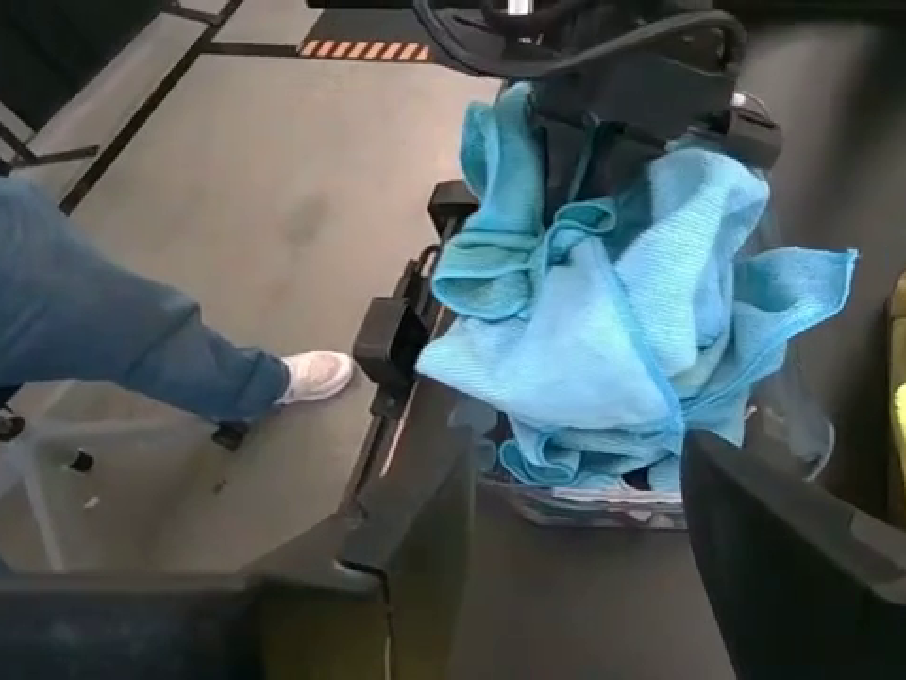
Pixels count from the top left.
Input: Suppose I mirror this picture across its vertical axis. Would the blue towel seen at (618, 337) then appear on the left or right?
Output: left
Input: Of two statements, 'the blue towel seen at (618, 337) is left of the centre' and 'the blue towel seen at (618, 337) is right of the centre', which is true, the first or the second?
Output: the second
